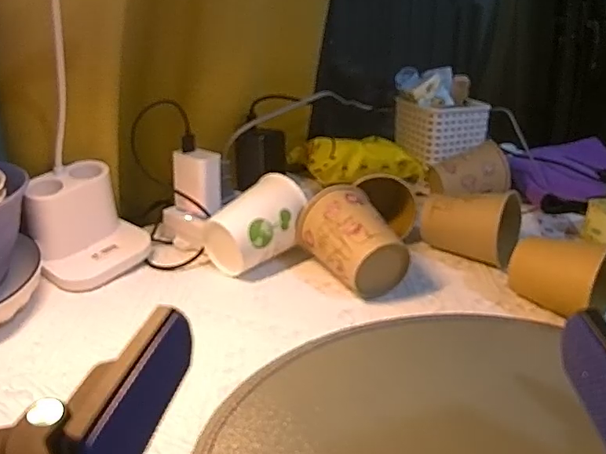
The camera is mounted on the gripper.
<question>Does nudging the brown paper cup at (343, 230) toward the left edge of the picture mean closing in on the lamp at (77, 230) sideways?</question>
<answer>Yes</answer>
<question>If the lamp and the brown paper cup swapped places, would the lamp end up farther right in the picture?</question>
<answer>Yes</answer>
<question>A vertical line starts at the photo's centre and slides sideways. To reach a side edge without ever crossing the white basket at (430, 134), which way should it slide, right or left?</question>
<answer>Left</answer>
